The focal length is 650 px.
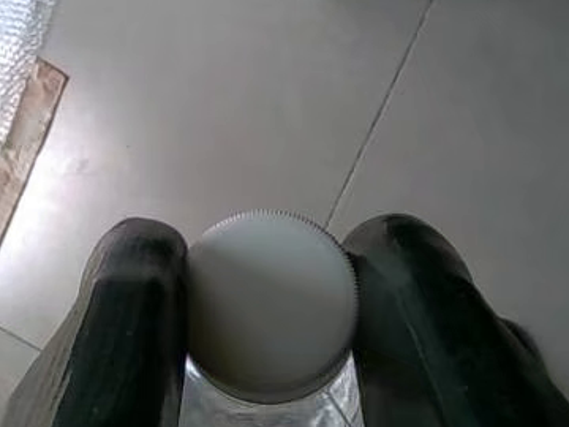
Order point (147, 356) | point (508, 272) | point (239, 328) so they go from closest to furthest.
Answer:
1. point (147, 356)
2. point (239, 328)
3. point (508, 272)

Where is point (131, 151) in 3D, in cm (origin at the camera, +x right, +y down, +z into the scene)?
(-17.2, -7.0, 70.8)

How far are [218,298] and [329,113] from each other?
0.598m

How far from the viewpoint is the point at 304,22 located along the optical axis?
674mm

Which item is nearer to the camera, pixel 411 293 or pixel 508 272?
pixel 411 293

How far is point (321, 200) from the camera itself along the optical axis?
2.221ft

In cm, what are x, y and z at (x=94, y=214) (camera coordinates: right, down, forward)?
(-21.9, 0.1, 71.9)

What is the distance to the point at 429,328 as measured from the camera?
7.0 centimetres

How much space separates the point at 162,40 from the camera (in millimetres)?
698

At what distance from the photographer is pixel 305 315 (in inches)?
3.46

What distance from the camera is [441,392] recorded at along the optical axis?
64mm

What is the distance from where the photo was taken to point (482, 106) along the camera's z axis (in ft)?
2.132

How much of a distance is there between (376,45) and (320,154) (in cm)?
12.4

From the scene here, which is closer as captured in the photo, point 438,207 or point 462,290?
point 462,290

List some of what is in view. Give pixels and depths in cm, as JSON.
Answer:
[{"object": "white ribbed lid", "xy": [271, 317], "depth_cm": 8.8}]

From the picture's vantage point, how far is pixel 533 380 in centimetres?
6.4

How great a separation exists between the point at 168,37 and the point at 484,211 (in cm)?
37.9

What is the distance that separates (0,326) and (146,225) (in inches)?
28.98
